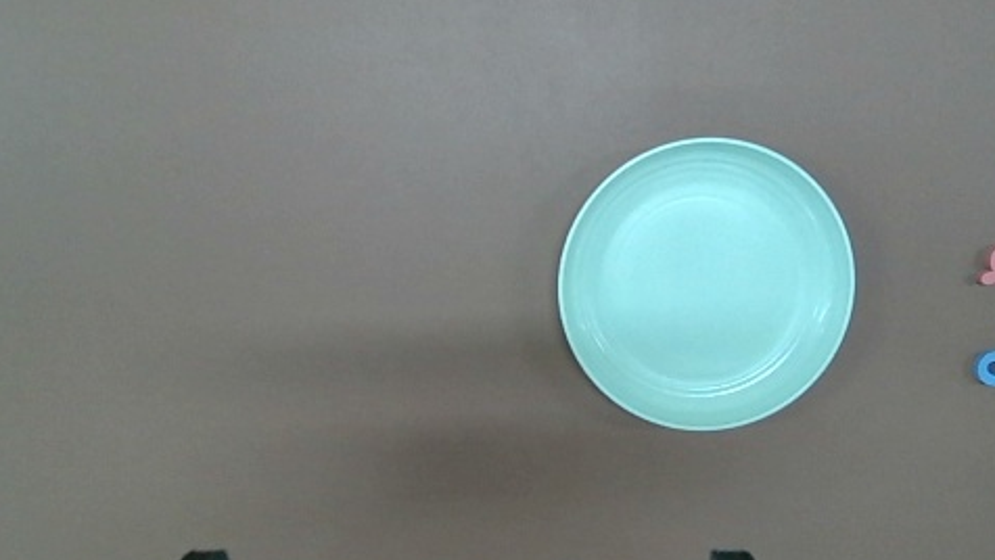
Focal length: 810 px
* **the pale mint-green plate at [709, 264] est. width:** 19.6 centimetres.
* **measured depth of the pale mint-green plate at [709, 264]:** 55.7 centimetres.
